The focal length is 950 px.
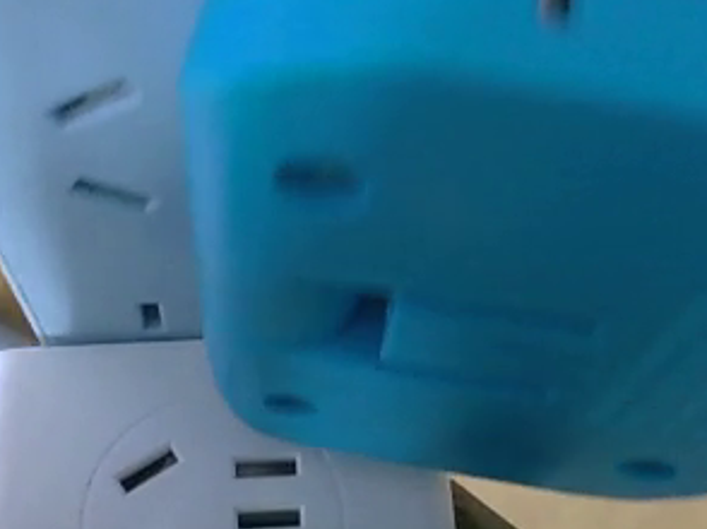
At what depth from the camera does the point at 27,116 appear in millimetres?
85

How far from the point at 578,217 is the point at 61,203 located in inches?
2.13

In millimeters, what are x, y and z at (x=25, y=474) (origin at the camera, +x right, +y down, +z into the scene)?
(-40, 25, 109)

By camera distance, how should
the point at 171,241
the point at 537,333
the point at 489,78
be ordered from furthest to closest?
the point at 171,241 → the point at 537,333 → the point at 489,78

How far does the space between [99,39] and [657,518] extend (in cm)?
22.6

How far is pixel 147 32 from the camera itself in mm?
77

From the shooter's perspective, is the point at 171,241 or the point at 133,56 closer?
the point at 133,56

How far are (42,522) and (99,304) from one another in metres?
0.027

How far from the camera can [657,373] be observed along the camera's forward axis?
81 millimetres

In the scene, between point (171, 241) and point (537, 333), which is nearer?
point (537, 333)

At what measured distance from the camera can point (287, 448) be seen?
4.42 inches

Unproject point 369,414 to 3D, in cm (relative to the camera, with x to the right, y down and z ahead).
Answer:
(0.1, 1.5, 9.6)

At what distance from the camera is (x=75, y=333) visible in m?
0.118

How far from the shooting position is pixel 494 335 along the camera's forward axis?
79 millimetres

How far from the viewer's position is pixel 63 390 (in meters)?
0.114

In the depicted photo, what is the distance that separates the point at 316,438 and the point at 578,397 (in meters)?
0.030

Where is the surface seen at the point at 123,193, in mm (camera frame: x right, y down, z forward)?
(-23, -7, 94)

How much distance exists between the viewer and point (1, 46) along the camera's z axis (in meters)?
0.078

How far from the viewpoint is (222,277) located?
7.9 cm

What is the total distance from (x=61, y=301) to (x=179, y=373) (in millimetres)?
17

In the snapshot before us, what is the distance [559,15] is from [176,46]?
0.033 metres

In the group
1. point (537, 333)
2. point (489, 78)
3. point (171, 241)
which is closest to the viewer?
point (489, 78)
